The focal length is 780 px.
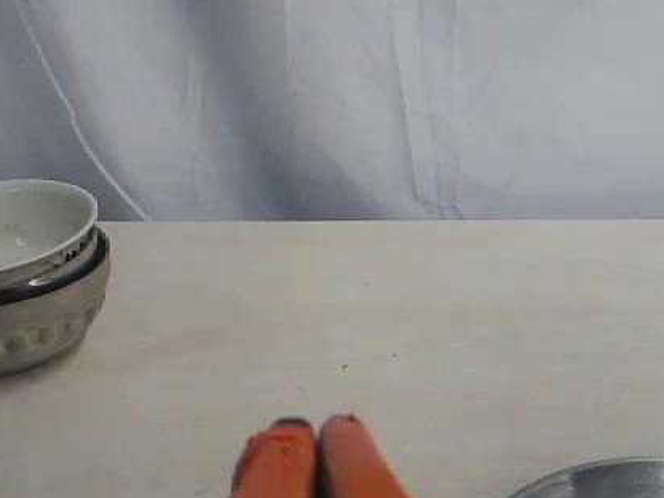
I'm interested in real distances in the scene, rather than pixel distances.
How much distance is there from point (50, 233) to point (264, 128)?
0.262 meters

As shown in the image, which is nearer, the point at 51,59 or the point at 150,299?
the point at 150,299

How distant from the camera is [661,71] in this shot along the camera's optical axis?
0.707 metres

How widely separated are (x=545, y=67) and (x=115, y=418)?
0.478 m

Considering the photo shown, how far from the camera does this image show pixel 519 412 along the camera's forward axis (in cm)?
45.8

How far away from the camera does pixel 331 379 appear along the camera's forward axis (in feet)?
1.577

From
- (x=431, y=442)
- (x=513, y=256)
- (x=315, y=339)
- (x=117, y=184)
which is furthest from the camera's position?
(x=117, y=184)

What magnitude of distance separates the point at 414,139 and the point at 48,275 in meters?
0.389

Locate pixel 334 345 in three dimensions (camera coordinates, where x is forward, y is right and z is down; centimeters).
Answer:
(51.6, 0.2, 6.4)

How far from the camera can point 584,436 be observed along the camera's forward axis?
1.448 feet

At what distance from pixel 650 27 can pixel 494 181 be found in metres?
0.181

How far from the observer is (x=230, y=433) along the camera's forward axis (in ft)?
1.413

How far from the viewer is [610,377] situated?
495 mm

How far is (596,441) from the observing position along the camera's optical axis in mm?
439

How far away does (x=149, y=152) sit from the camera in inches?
28.64

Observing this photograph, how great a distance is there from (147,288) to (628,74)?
0.455m

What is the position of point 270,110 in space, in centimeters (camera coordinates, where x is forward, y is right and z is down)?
(71.2, -5.6, -12.5)

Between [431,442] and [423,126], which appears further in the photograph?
[423,126]

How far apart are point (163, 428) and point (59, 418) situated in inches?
2.35

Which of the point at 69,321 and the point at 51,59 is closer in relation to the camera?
the point at 69,321

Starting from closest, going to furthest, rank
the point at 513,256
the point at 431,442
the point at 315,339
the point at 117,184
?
the point at 431,442 < the point at 315,339 < the point at 513,256 < the point at 117,184

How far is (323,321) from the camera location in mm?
542

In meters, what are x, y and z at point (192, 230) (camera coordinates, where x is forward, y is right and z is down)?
(0.671, -0.120, -0.016)
